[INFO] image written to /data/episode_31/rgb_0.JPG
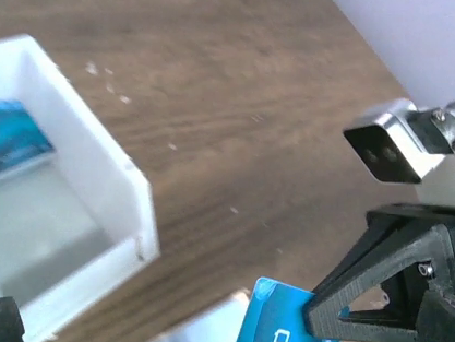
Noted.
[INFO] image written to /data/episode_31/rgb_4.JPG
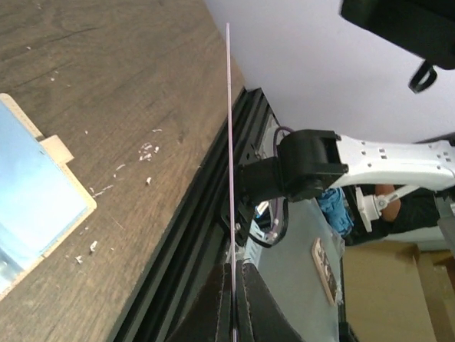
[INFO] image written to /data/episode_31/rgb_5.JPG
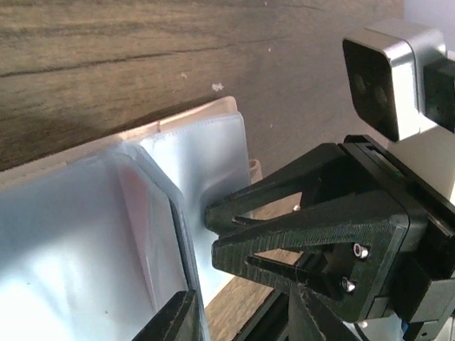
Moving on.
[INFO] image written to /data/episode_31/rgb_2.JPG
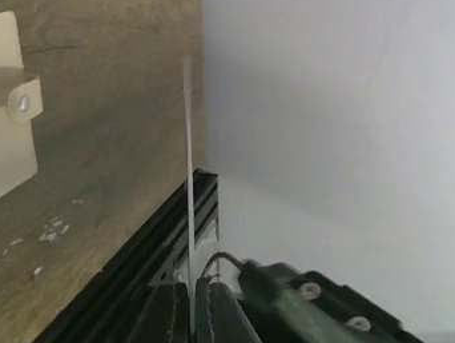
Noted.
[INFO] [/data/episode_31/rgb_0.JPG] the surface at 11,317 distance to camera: 9 centimeters
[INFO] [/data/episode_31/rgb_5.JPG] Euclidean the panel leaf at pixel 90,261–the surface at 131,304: 3 centimeters
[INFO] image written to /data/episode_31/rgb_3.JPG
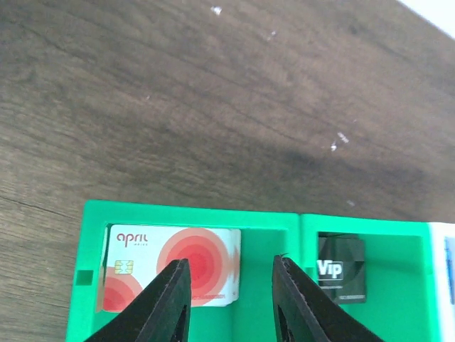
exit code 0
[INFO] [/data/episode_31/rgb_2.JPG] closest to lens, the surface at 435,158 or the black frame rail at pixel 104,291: The black frame rail at pixel 104,291
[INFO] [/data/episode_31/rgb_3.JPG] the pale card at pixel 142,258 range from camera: 19 centimeters
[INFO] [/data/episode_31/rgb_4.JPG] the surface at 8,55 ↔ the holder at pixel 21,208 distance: 12 centimeters
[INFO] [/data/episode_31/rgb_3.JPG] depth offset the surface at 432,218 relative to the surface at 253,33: 5 centimeters
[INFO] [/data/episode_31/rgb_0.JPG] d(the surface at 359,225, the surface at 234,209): 16 centimeters
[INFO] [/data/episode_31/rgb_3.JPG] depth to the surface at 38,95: 20 centimeters
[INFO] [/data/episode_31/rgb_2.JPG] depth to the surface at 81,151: 41 centimeters
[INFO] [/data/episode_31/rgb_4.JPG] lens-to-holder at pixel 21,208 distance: 19 centimeters
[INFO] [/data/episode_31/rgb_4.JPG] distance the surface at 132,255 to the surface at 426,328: 315 centimeters
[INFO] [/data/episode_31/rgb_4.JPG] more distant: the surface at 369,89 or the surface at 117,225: The surface at 369,89
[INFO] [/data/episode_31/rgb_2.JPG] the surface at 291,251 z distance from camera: 82 centimeters
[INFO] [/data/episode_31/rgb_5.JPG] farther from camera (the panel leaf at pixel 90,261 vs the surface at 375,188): The surface at 375,188
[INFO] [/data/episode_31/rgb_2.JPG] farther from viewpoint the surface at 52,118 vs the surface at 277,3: The surface at 277,3
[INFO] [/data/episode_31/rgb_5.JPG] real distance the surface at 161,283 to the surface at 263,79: 14 centimeters
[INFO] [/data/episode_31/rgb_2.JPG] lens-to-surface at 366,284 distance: 81 centimeters
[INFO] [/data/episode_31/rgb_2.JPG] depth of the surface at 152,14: 52 centimeters
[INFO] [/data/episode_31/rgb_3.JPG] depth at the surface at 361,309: 25 centimeters
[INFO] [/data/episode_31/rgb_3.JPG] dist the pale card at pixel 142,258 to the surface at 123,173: 7 centimeters
